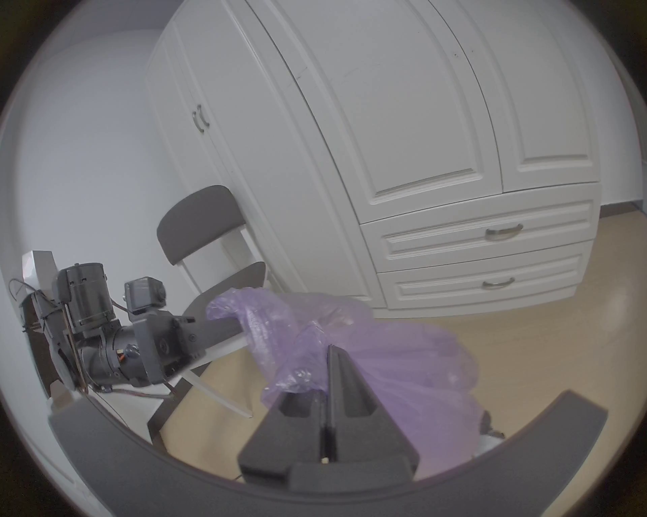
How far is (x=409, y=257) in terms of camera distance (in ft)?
1.631

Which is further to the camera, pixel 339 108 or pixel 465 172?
pixel 339 108

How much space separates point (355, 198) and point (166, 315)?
1.538 feet

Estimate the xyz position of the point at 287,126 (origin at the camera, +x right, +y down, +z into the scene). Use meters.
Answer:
(-0.099, -0.367, 0.409)

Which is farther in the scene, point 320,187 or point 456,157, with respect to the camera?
point 320,187

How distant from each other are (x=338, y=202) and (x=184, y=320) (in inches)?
17.98

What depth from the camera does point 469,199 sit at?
1.107 ft

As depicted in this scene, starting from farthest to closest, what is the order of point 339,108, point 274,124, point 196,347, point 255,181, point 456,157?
point 255,181
point 274,124
point 339,108
point 456,157
point 196,347

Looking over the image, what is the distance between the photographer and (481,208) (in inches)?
13.02

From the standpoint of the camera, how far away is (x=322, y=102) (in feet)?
1.122

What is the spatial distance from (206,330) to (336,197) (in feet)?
1.478

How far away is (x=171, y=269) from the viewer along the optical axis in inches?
32.40

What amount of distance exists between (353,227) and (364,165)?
0.600ft

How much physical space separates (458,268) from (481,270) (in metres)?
0.076

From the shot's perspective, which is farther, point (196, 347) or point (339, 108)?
point (339, 108)

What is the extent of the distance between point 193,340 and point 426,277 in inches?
23.22

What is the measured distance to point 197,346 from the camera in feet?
0.398

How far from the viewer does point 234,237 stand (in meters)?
0.790

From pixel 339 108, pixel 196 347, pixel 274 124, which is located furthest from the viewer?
pixel 274 124

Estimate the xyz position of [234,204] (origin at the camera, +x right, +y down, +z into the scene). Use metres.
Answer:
(-0.338, -0.208, 0.607)

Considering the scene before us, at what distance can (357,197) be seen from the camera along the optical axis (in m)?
0.461

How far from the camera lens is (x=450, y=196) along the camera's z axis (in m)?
0.357

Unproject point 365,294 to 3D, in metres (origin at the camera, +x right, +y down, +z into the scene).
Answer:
(0.164, 0.136, 0.662)
